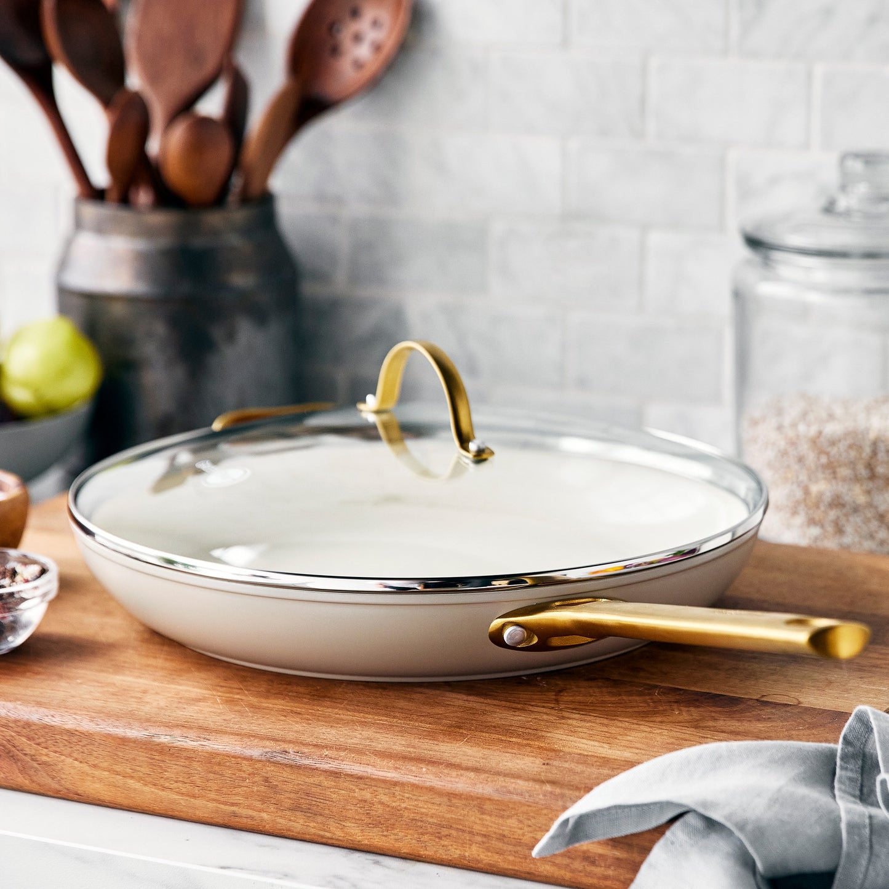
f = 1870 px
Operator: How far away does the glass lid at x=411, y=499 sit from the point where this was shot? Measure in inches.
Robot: 32.2in
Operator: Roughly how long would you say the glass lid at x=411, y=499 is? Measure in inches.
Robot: 12.0in
